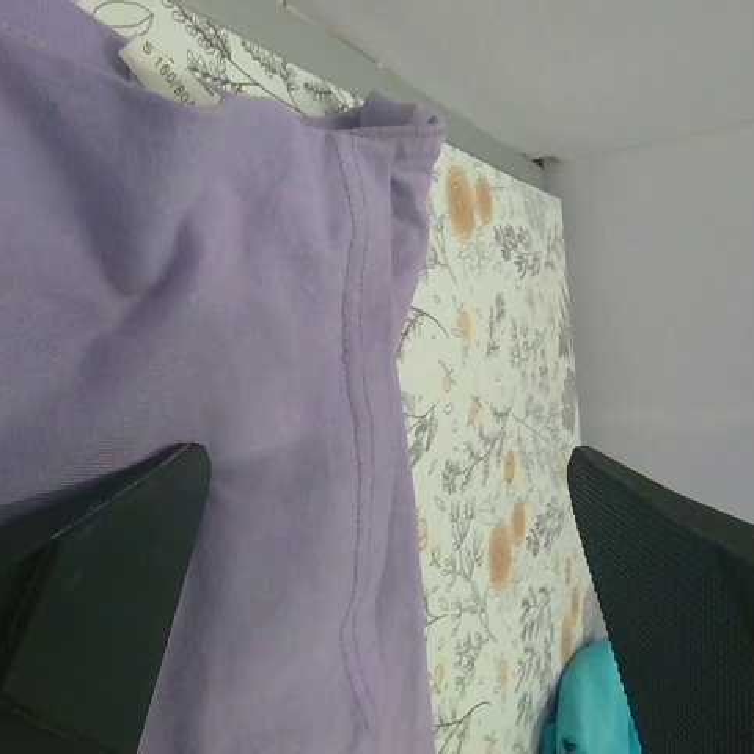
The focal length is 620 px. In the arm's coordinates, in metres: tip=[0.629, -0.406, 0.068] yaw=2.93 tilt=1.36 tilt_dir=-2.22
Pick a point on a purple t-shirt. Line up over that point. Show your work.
Purple t-shirt: pixel (140, 274)
Spot straight below the gripper: (265, 461)
Offset right in the image ~ -0.046 m
Offset up in the image ~ 0.037 m
Image right, in the arm's axes = (cos(yaw), sin(yaw)) = (cos(2.93), sin(2.93)) = (-0.978, 0.210)
Image up, in the arm's axes = (-sin(yaw), cos(yaw)) = (-0.210, -0.978)
Move = offset right * image right + offset up * image up = -0.046 * (-0.978, 0.210) + 0.037 * (-0.210, -0.978) = (0.037, -0.046) m
New position = tip + move = (0.629, -0.406) + (0.037, -0.046) = (0.666, -0.452) m
Distance to move = sqrt(0.037**2 + (-0.046)**2) = 0.059 m
Already lined up (within 0.02 m)? 0.059 >= 0.02, so no
